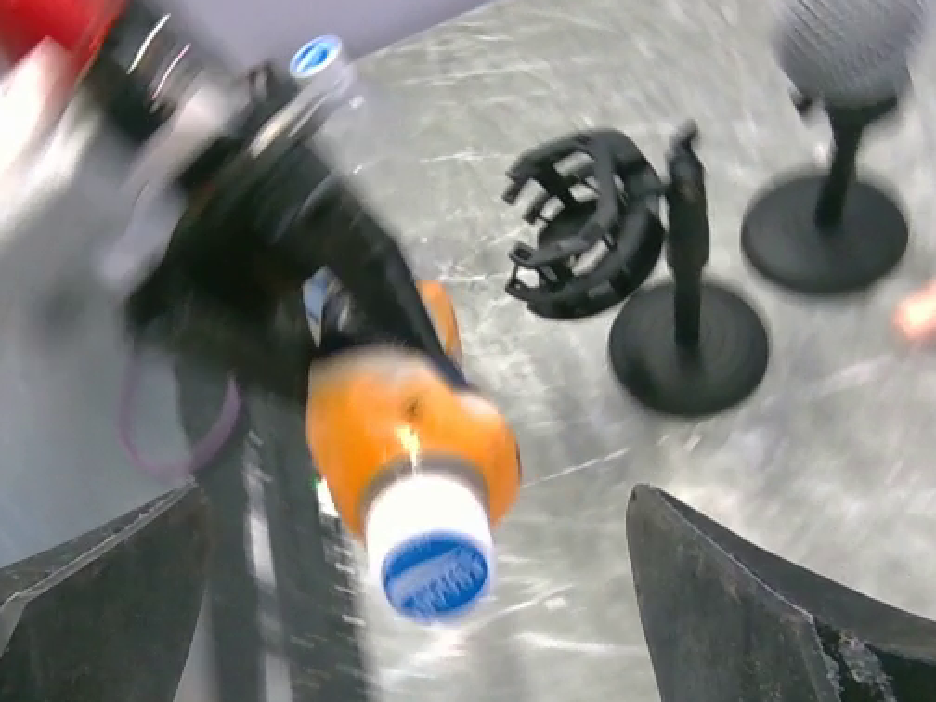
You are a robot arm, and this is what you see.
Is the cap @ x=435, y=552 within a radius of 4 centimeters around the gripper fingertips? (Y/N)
Y
